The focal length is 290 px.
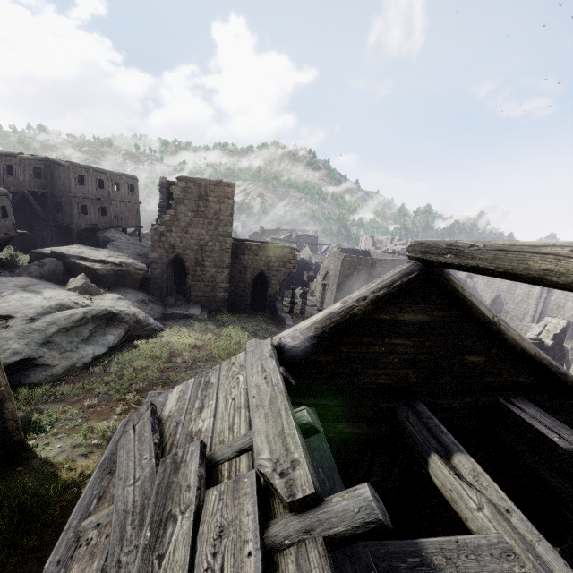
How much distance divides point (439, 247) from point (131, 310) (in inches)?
684

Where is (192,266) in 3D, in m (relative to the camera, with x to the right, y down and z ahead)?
(-7.40, -1.59, 22.66)

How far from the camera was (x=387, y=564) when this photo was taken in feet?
8.67

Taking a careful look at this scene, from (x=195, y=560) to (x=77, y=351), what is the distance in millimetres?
14110

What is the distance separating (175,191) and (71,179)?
13116 millimetres

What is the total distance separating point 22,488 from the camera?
252 inches

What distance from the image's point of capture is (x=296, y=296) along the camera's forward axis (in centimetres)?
3975

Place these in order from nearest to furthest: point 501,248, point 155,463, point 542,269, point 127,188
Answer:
point 542,269 → point 155,463 → point 501,248 → point 127,188

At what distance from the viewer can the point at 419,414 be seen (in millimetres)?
4895

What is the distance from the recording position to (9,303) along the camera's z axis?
13.8 meters

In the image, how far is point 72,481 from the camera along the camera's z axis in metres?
6.96

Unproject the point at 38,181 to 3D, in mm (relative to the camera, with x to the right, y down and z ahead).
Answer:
(-22249, -9421, 25656)

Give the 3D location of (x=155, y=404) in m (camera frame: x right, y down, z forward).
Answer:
(-2.00, 1.79, 4.36)

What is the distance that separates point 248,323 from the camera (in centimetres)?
2166

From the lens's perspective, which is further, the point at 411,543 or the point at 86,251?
the point at 86,251

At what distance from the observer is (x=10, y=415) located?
7.01 m

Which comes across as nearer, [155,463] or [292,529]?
[292,529]

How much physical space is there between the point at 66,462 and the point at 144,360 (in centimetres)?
650

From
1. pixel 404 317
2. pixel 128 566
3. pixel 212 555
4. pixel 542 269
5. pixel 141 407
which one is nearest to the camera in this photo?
pixel 212 555

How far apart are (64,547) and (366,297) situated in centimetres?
447

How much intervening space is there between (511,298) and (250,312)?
103 feet

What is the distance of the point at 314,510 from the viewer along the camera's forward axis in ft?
6.48

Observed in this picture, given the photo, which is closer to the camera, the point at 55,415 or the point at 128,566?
the point at 128,566
